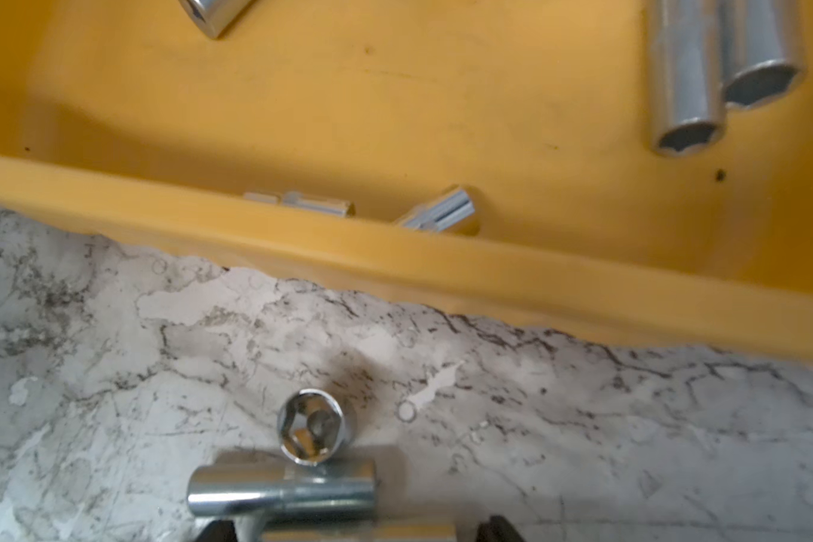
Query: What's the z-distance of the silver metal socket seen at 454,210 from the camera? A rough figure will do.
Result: 10cm
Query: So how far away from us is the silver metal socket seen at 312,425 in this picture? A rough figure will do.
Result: 9cm
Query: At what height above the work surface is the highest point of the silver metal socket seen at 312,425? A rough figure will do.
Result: 2cm
